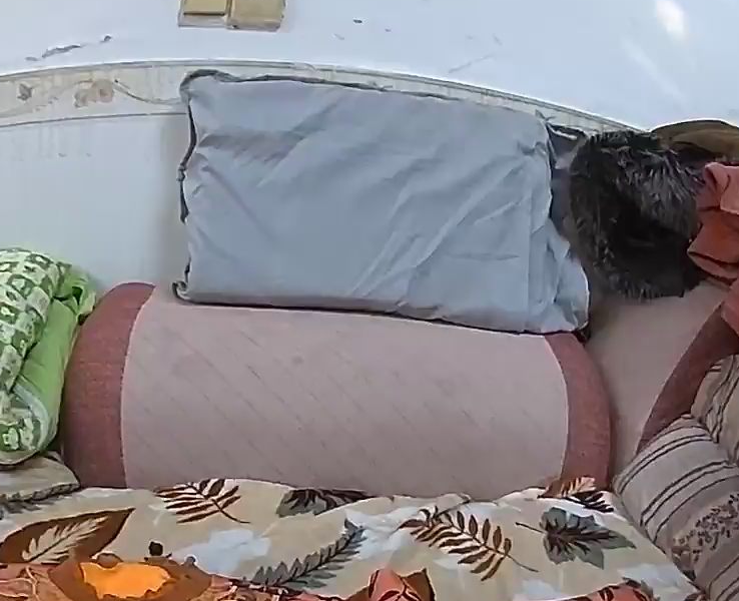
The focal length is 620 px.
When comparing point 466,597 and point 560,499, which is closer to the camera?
point 466,597

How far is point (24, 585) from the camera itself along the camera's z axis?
481mm

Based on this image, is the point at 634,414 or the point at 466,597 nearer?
the point at 466,597

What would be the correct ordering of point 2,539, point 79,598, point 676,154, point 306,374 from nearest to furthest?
point 79,598
point 2,539
point 306,374
point 676,154

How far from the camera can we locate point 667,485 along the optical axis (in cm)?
77.1

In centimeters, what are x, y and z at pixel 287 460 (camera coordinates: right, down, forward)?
(-10.8, 20.8, 78.4)

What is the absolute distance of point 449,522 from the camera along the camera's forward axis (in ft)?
2.377

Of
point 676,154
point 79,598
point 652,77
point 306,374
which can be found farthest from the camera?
point 652,77

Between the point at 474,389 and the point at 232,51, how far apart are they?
691 millimetres

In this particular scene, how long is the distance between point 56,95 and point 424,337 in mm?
757

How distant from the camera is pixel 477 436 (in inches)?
33.09

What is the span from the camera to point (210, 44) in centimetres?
98.2

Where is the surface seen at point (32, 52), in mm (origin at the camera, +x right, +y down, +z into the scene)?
(-573, -490, 927)

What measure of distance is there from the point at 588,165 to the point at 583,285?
212 millimetres

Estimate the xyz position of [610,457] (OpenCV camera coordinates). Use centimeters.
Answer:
(38.6, 23.1, 90.5)

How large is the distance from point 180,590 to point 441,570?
281mm

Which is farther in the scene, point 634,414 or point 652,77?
point 652,77

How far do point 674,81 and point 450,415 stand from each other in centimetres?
86.8

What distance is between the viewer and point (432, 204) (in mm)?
948

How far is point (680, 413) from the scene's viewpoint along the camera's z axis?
2.923 ft

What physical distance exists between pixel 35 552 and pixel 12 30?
0.907 meters

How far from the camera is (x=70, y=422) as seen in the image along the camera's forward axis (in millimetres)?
761

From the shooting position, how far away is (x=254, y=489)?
2.464 ft
